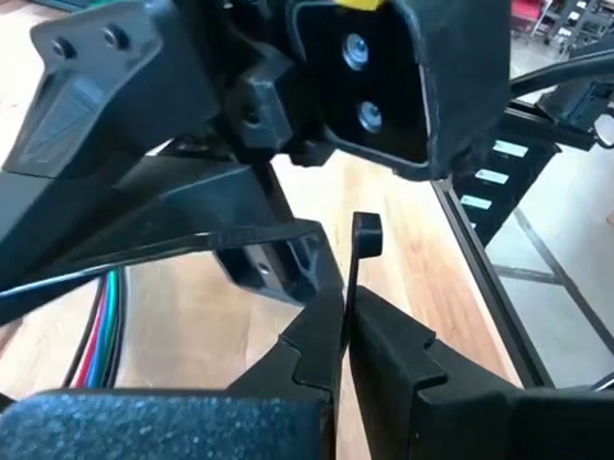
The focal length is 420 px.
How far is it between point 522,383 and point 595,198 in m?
2.986

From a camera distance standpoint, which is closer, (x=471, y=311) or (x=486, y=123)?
(x=486, y=123)

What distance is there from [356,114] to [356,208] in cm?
17.7

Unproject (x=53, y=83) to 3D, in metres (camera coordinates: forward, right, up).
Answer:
(0.112, -0.069, 0.040)

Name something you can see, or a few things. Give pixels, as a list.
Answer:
- cables [105, 321]
- zip tie [363, 237]

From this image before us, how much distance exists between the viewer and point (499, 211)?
579mm

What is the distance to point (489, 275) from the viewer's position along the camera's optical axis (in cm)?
27.0

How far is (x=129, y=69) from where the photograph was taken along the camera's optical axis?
3.70 inches

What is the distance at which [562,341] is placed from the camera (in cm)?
152.6

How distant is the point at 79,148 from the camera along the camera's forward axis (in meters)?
0.091

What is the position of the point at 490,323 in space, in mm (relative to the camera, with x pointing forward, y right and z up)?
(235, 104, -53)

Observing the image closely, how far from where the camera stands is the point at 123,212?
103mm

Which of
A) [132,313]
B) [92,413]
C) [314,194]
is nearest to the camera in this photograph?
[92,413]

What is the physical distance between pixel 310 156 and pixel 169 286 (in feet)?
0.337

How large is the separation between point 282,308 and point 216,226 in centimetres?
9.2

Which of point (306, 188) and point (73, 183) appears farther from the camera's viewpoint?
point (306, 188)

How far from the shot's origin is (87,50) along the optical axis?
0.103 meters

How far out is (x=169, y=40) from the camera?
9.1 cm
